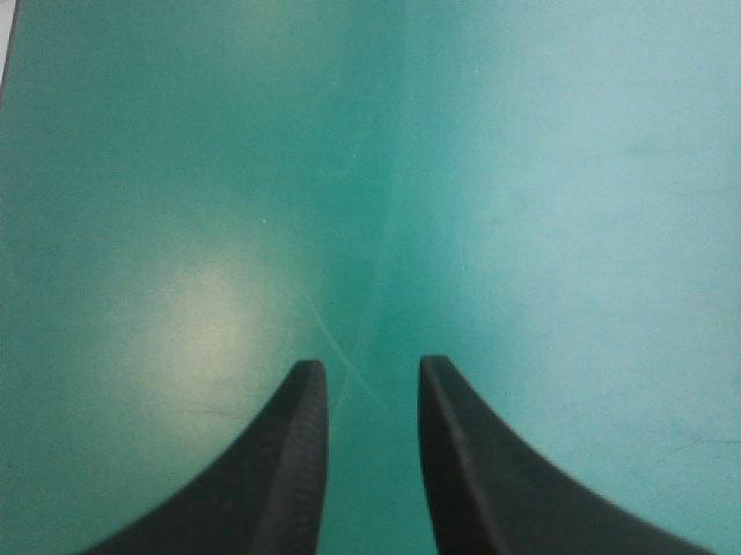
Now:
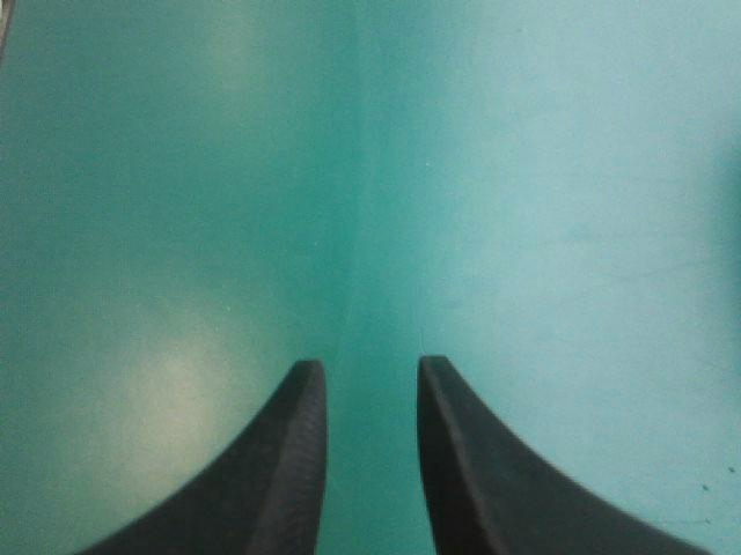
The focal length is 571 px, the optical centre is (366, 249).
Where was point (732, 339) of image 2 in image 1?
out of view
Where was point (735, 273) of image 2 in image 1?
out of view
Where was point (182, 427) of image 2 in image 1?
[227, 343]
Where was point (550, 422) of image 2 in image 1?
[603, 349]
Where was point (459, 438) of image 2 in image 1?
on the gripper
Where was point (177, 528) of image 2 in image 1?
on the gripper
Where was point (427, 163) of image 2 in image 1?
[483, 75]
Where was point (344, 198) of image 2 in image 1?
[392, 112]
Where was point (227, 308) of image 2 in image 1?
[270, 226]
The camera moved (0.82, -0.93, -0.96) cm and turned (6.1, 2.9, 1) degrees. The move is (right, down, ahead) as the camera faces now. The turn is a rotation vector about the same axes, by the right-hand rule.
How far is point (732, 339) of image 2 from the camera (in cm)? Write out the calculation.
Match in image 1: out of view, so can't triangulate
Estimated depth ≈ 24.7 cm
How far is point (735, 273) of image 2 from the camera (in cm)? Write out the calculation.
Match in image 1: out of view, so can't triangulate
Estimated depth ≈ 25.2 cm
